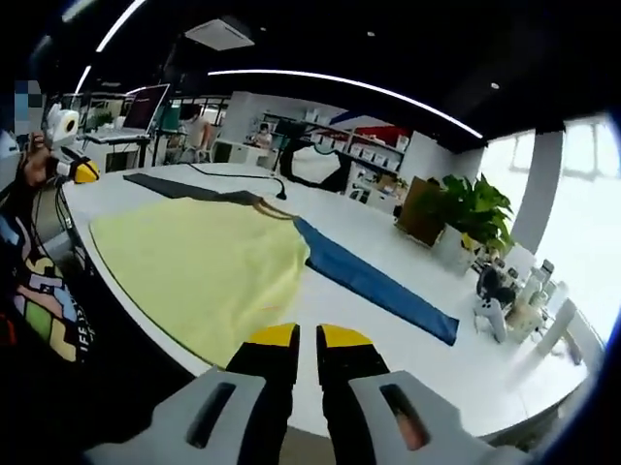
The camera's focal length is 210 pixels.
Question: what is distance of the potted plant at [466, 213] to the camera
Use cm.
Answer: The distance between the lens and the potted plant at [466, 213] is 55 cm.

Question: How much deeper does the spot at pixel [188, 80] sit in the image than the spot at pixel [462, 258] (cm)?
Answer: Seen from the camera, the spot at pixel [188, 80] lies further off than the spot at pixel [462, 258] by about 89 cm.

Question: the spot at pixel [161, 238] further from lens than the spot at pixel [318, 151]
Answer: No

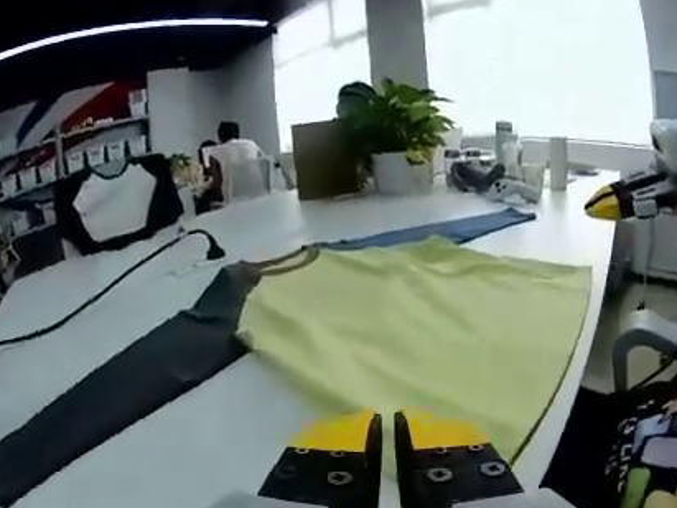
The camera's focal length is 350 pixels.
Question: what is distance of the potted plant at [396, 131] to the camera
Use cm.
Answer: The distance between the lens and the potted plant at [396, 131] is 99 cm.

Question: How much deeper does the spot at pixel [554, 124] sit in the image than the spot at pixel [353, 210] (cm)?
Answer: Seen from the camera, the spot at pixel [554, 124] lies further off than the spot at pixel [353, 210] by about 106 cm.

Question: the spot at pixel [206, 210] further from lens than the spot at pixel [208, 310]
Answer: Yes

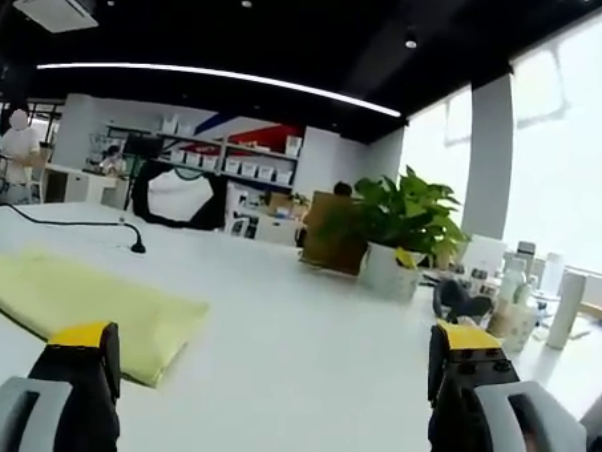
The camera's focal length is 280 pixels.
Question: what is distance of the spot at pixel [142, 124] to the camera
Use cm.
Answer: The distance between the lens and the spot at pixel [142, 124] is 492 cm.

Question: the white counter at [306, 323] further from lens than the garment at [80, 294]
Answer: Yes

